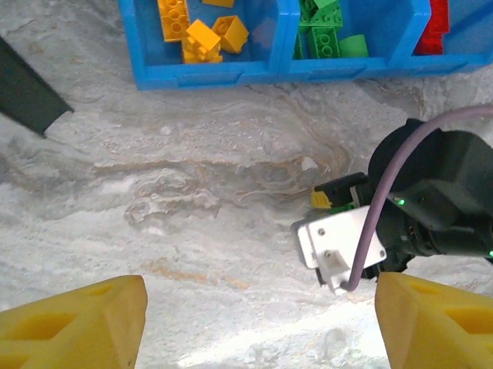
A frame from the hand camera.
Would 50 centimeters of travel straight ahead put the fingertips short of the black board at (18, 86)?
No
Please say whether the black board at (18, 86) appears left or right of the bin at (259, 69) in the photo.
left
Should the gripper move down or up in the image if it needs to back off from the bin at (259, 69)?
down
